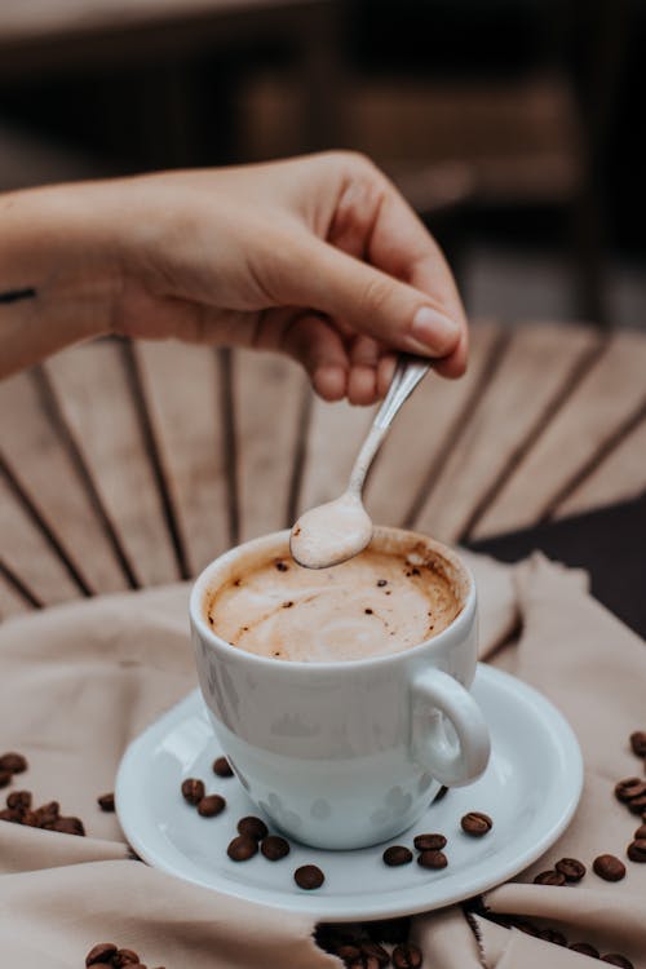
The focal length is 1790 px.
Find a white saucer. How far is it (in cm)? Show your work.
Location: (361, 875)
Opposite edges: (124, 828), (578, 801)
Apparent size = √((578 - 124)² + (828 - 801)²) = 455 px
Real size ≈ 14.1 cm
Distance = focal length · real size / apparent size = 1790 · 14.1 / 455 = 55.5 cm
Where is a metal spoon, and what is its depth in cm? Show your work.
Location: (346, 509)
Opposite edges: (313, 566), (419, 357)
Apparent size = √((419 - 313)² + (566 - 357)²) = 234 px
Real size ≈ 7.7 cm
Distance = focal length · real size / apparent size = 1790 · 7.7 / 234 = 58.9 cm
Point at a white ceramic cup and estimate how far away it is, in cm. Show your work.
Location: (345, 715)
Opposite edges: (198, 673), (487, 751)
Apparent size = √((487 - 198)² + (751 - 673)²) = 299 px
Real size ≈ 8.9 cm
Distance = focal length · real size / apparent size = 1790 · 8.9 / 299 = 53.3 cm
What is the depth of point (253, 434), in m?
0.83
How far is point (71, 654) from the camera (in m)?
0.66
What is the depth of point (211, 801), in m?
0.57
